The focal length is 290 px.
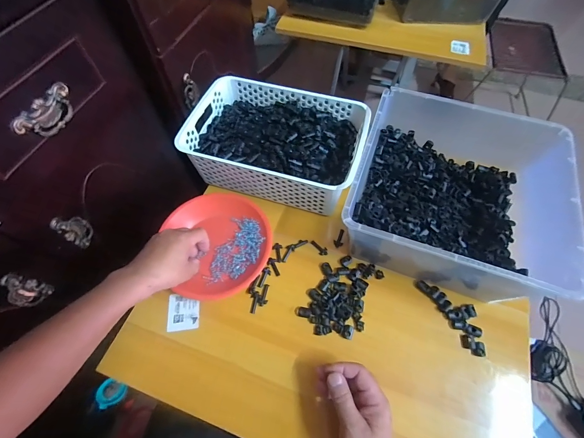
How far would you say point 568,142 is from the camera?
46.0 cm

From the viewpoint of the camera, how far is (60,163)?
1.423ft

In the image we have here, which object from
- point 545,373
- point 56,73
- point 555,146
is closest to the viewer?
point 56,73

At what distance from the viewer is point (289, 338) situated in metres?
0.44

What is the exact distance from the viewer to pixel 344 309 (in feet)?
1.50

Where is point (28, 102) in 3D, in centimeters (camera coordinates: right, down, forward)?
(-33.1, -14.6, 36.2)

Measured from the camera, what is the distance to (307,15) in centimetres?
91.8

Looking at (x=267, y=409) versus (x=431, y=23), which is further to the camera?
(x=431, y=23)

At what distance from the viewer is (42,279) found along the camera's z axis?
0.46 metres

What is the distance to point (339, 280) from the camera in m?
0.48

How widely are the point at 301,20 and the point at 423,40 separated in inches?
15.15

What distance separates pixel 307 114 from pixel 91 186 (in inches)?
17.99

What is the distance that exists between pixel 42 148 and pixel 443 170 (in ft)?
2.17

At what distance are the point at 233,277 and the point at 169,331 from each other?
12.5cm

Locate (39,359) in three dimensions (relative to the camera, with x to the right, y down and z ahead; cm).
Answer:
(-26.9, 14.9, 30.8)

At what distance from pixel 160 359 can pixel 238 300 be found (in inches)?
5.45

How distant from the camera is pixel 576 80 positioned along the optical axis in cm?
164.3

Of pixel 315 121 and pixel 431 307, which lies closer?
pixel 431 307

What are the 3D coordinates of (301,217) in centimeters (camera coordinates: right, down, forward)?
(1.9, -0.3, 54.7)

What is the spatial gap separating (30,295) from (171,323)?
0.727 ft

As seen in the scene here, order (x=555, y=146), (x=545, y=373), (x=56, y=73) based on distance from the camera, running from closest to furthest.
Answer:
1. (x=56, y=73)
2. (x=555, y=146)
3. (x=545, y=373)

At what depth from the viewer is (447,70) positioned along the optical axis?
55.47 inches

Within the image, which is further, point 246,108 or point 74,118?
point 246,108
